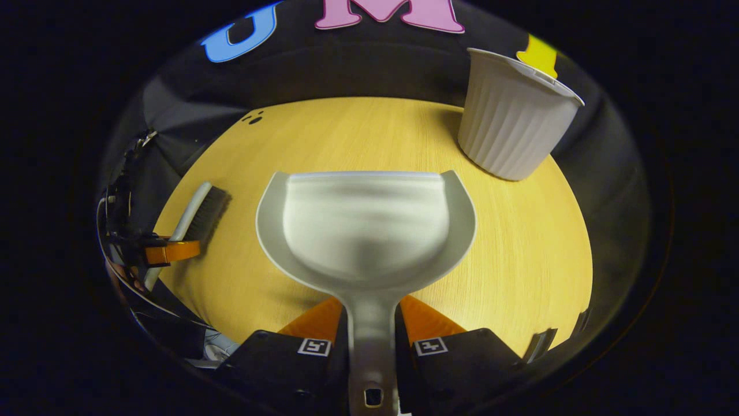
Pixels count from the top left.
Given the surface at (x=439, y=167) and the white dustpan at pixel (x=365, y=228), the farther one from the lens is the surface at (x=439, y=167).
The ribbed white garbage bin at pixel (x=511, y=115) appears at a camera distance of 14.0 centimetres.
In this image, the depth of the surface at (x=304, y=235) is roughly 17.4 centimetres.
